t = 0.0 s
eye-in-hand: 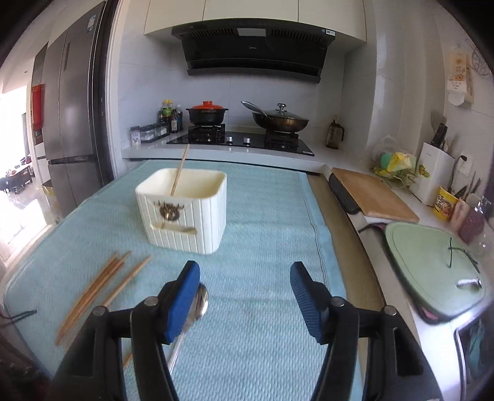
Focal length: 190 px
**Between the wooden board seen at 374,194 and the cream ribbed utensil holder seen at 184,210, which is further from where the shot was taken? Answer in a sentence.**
Between the cream ribbed utensil holder seen at 184,210 and the wooden board seen at 374,194, the one lying at greater depth is the wooden board.

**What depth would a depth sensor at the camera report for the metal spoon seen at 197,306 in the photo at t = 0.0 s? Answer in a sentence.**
By my estimate, the metal spoon seen at 197,306 in the photo at t = 0.0 s is 24.9 cm from the camera.

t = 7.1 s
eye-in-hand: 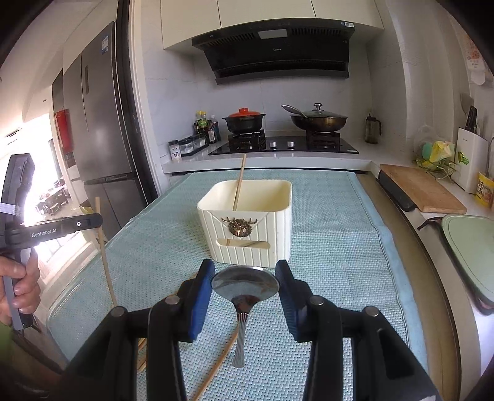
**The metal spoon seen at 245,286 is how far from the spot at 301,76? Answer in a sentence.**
The distance from the spot at 301,76 to the metal spoon seen at 245,286 is 135.8 cm.

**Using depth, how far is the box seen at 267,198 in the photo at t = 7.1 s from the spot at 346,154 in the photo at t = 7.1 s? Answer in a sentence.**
The estimated distance from the spot at 346,154 in the photo at t = 7.1 s to the box seen at 267,198 in the photo at t = 7.1 s is 58.5 cm.

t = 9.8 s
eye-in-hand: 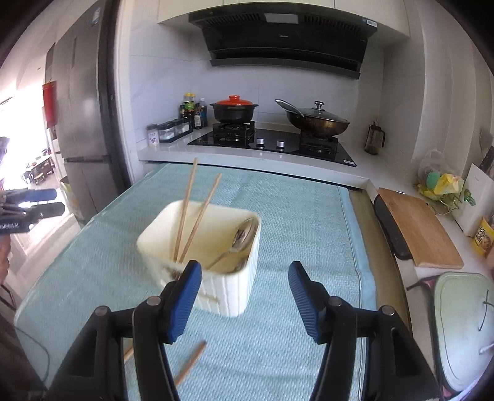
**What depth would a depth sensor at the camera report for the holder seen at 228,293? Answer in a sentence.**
The holder seen at 228,293 lies at roughly 22.5 cm from the camera.

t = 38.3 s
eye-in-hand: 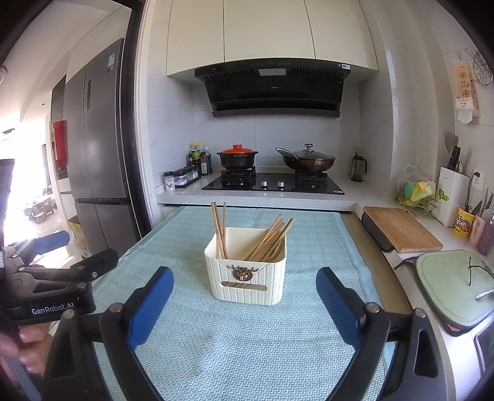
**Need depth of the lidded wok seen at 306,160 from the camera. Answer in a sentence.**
The camera is separated from the lidded wok seen at 306,160 by 92.1 cm.

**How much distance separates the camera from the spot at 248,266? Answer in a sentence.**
The camera is separated from the spot at 248,266 by 34.3 cm.

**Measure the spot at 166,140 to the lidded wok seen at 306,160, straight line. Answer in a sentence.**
A straight line from the spot at 166,140 to the lidded wok seen at 306,160 would be 81.8 cm long.

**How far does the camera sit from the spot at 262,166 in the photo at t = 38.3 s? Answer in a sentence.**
The spot at 262,166 in the photo at t = 38.3 s lies at roughly 138.7 cm from the camera.

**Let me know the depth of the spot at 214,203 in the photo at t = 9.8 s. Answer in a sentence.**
The spot at 214,203 in the photo at t = 9.8 s appears at a camera distance of 54.2 cm.

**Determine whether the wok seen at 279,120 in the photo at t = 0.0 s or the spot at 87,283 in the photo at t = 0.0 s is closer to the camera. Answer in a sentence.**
From the camera's viewpoint, the closer of the wok seen at 279,120 in the photo at t = 0.0 s and the spot at 87,283 in the photo at t = 0.0 s is the spot at 87,283 in the photo at t = 0.0 s.

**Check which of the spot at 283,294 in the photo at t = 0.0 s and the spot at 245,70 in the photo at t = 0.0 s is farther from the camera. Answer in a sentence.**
Seen from the camera, of the spot at 283,294 in the photo at t = 0.0 s and the spot at 245,70 in the photo at t = 0.0 s the further one is the spot at 245,70 in the photo at t = 0.0 s.

